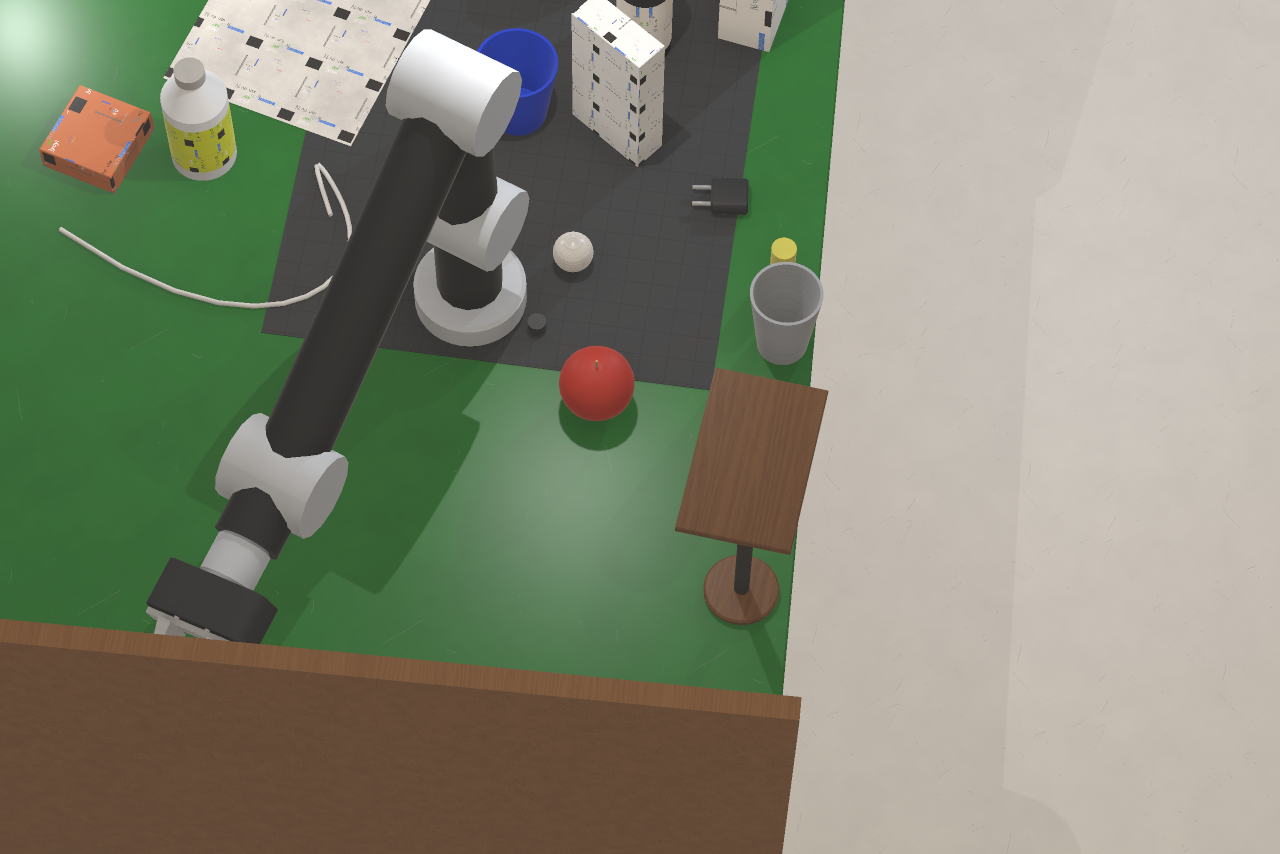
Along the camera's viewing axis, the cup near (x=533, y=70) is 3.5m out.
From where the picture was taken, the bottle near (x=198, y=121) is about 3.4m away.
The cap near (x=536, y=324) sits 3.4m from the camera.
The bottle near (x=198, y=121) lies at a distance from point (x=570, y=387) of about 0.5m.
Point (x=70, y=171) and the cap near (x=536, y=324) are 0.5m apart.
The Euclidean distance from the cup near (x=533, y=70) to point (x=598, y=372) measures 0.4m.
